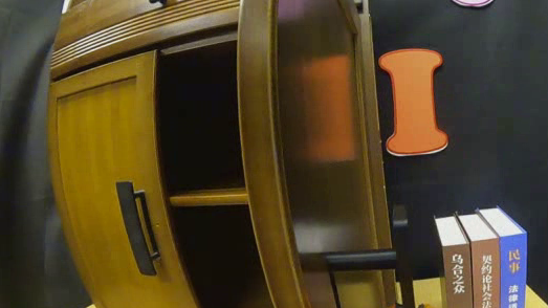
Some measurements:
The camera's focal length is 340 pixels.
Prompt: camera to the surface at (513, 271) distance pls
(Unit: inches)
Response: The camera is 13.9 in from the surface at (513, 271).

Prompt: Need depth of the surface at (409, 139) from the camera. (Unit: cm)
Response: Estimated at 86.4 cm.

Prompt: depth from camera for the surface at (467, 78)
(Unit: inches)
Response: It's about 31.4 in away.

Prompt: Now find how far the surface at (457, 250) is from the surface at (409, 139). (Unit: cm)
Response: I get 53.0 cm.

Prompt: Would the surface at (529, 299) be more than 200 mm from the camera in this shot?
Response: yes

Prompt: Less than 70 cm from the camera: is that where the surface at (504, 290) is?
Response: yes

